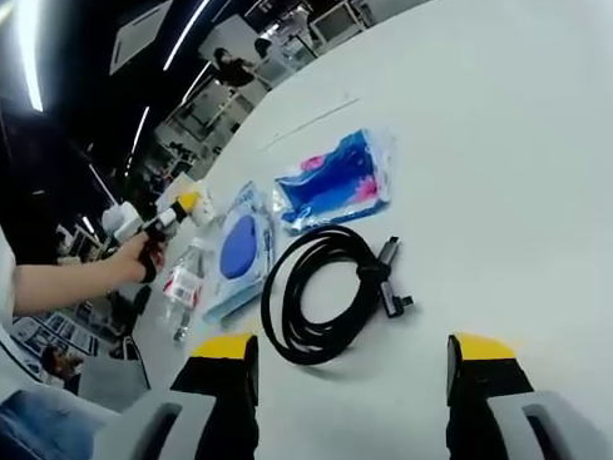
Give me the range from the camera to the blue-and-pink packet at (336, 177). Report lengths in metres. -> 0.266
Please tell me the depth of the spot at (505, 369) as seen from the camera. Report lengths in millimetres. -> 61
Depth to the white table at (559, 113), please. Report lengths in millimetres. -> 124
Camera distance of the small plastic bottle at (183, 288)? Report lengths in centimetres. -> 38.0
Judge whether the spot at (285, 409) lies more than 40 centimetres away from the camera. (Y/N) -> N.
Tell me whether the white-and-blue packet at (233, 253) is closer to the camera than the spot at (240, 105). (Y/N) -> Y.
